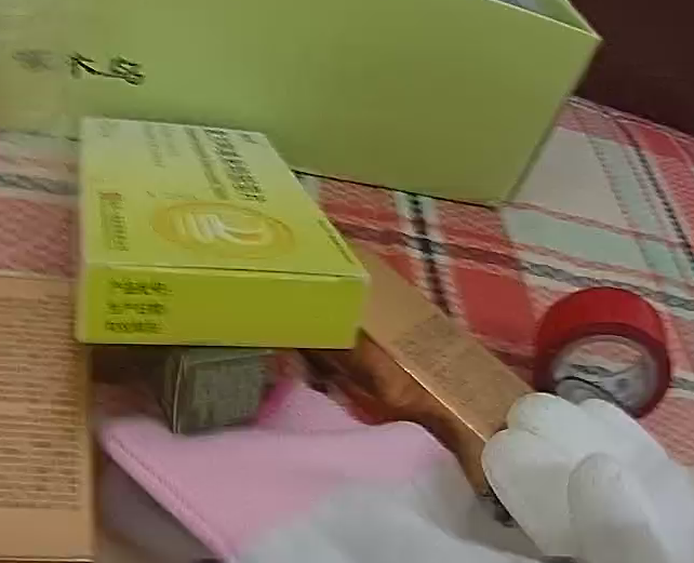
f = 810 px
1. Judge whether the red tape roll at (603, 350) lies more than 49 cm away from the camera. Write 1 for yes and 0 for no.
0
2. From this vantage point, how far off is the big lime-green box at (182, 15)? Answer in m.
About 0.254 m.
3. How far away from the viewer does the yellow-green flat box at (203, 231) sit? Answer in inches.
About 7.5 in.
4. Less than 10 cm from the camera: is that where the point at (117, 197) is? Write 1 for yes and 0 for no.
0
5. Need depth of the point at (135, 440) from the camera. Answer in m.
About 0.183 m.
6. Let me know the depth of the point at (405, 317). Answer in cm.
About 23.5 cm.
